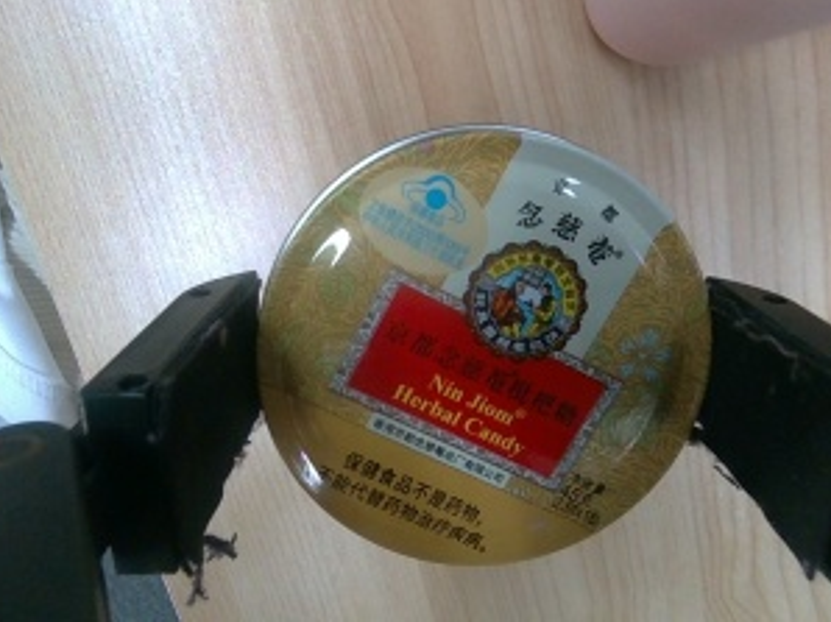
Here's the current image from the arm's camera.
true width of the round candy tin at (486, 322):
2.5 inches.
